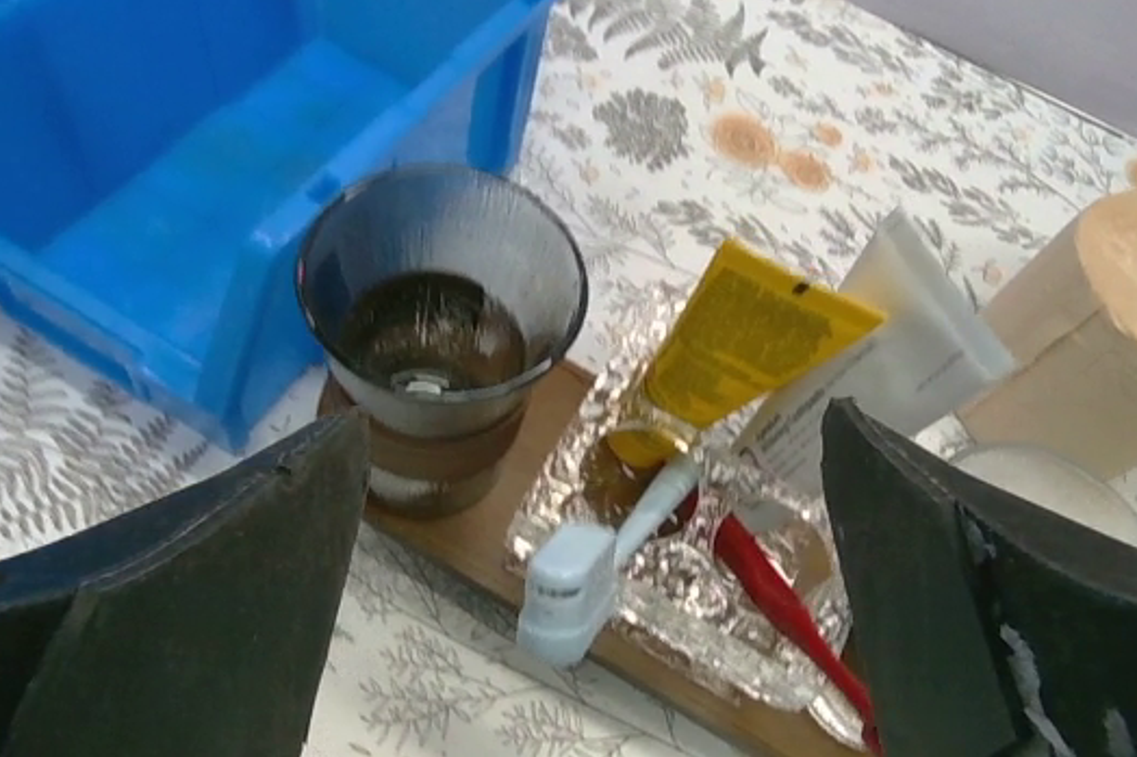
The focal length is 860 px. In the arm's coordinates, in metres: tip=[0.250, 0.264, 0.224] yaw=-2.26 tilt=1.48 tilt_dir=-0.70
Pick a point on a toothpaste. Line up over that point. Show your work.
Toothpaste: at (741, 332)
Spot straight below the gripper: (555, 531)
Error right in the image: about 0.049 m
Error up in the image: about 0.061 m
Image right, in the arm's axes = (cos(yaw), sin(yaw)) = (cos(-2.26), sin(-2.26)) = (-0.636, -0.772)
Image up, in the arm's axes = (-sin(yaw), cos(yaw)) = (0.772, -0.636)
Move = error right * image right + error up * image up = 0.049 * (-0.636, -0.772) + 0.061 * (0.772, -0.636) = (0.016, -0.077) m
Goal = tip + move = (0.250, 0.264) + (0.016, -0.077) = (0.266, 0.187) m
Length of the move = sqrt(0.016^2 + (-0.077)^2) = 0.079 m
Already lined up (within 0.02 m)? 0.079 >= 0.02, so no
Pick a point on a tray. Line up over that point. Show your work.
Tray: at (480, 532)
Spot straight below the gripper: (555, 531)
Error right in the image: about -0.013 m
Error up in the image: about 0.046 m
Image right, in the arm's axes = (cos(yaw), sin(yaw)) = (cos(-2.26), sin(-2.26)) = (-0.636, -0.772)
Image up, in the arm's axes = (-sin(yaw), cos(yaw)) = (0.772, -0.636)
Move = error right * image right + error up * image up = -0.013 * (-0.636, -0.772) + 0.046 * (0.772, -0.636) = (0.044, -0.019) m
Goal = tip + move = (0.250, 0.264) + (0.044, -0.019) = (0.294, 0.245) m
Length of the move = sqrt(0.044^2 + (-0.019)^2) = 0.048 m
Already lined up (within 0.02 m)? 0.048 >= 0.02, so no
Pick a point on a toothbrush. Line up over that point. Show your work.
Toothbrush: at (771, 610)
Spot straight below the gripper: (555, 531)
Error right in the image: about 0.067 m
Error up in the image: about -0.001 m
Image right, in the arm's axes = (cos(yaw), sin(yaw)) = (cos(-2.26), sin(-2.26)) = (-0.636, -0.772)
Image up, in the arm's axes = (-sin(yaw), cos(yaw)) = (0.772, -0.636)
Move = error right * image right + error up * image up = 0.067 * (-0.636, -0.772) + (-0.001) * (0.772, -0.636) = (-0.043, -0.051) m
Goal = tip + move = (0.250, 0.264) + (-0.043, -0.051) = (0.207, 0.213) m
Length of the move = sqrt((-0.043)^2 + (-0.051)^2) = 0.067 m
Already lined up (within 0.02 m)? 0.067 >= 0.02, so no
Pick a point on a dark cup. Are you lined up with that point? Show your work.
Dark cup: at (441, 311)
Spot straight below the gripper: (555, 531)
Error right in the image: about -0.035 m
Error up in the image: about 0.102 m
Image right, in the arm's axes = (cos(yaw), sin(yaw)) = (cos(-2.26), sin(-2.26)) = (-0.636, -0.772)
Image up, in the arm's axes = (-sin(yaw), cos(yaw)) = (0.772, -0.636)
Move = error right * image right + error up * image up = -0.035 * (-0.636, -0.772) + 0.102 * (0.772, -0.636) = (0.101, -0.038) m
Goal = tip + move = (0.250, 0.264) + (0.101, -0.038) = (0.351, 0.226) m
Length of the move = sqrt(0.101^2 + (-0.038)^2) = 0.108 m
Lined up (within 0.02 m)? 0.108 >= 0.02, so no
